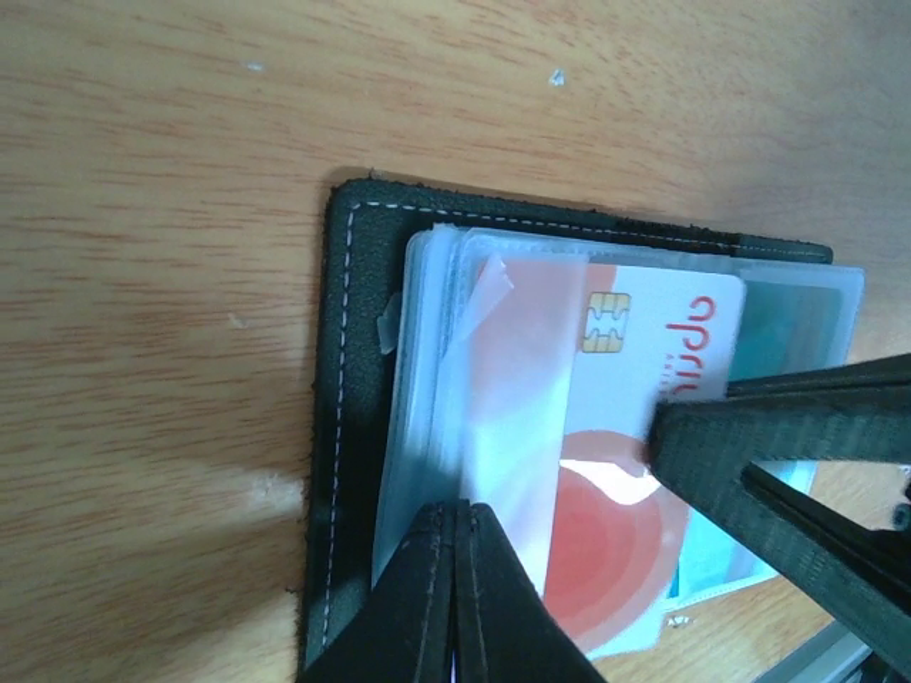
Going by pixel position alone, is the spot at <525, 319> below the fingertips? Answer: no
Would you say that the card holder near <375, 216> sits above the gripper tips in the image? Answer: yes
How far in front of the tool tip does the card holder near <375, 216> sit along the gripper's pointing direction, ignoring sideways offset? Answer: 1.0 centimetres
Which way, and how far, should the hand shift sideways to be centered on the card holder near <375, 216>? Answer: left by 1.2 centimetres
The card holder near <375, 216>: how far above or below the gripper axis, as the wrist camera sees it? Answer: up by 5.2 centimetres
